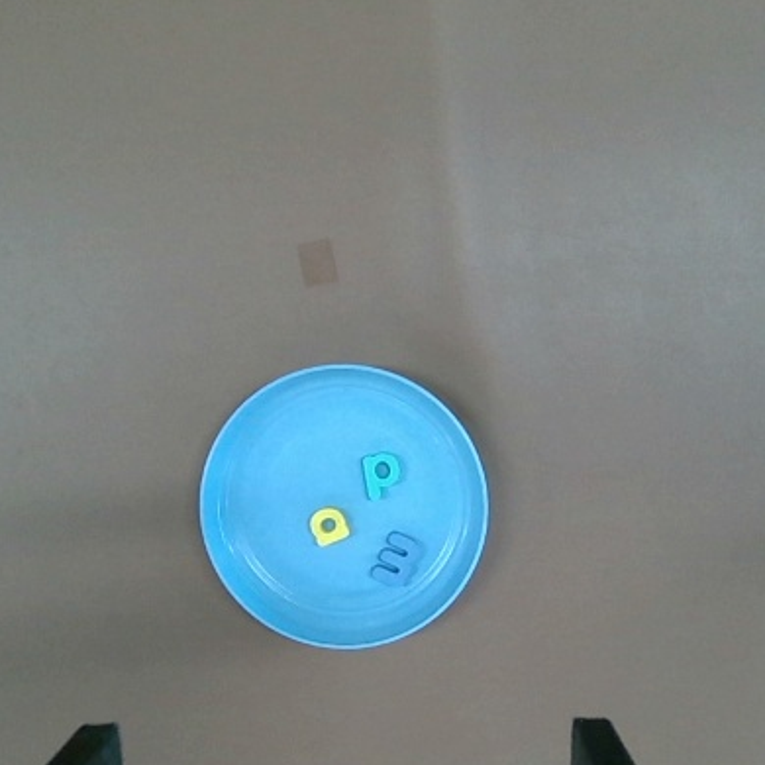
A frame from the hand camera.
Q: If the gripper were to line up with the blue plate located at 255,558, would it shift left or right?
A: left
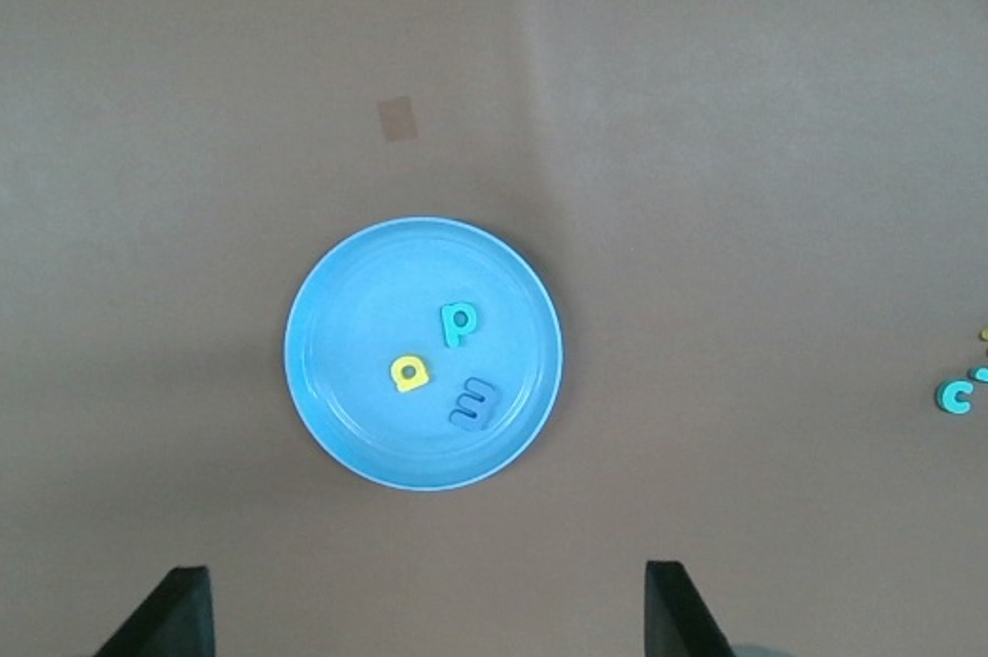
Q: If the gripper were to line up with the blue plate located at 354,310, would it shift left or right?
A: left
